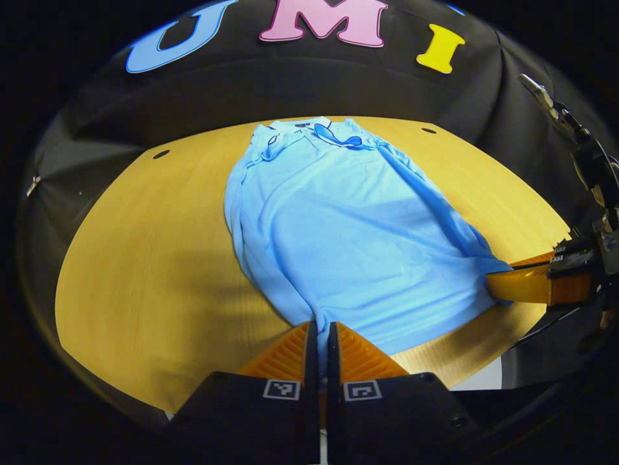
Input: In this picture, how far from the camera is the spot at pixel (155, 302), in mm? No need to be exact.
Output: 151
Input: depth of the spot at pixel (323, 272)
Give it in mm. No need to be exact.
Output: 178
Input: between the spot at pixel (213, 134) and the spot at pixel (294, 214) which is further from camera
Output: spot at pixel (213, 134)
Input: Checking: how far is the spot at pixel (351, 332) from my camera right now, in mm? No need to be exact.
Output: 119
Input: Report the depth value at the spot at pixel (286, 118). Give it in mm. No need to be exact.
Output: 565
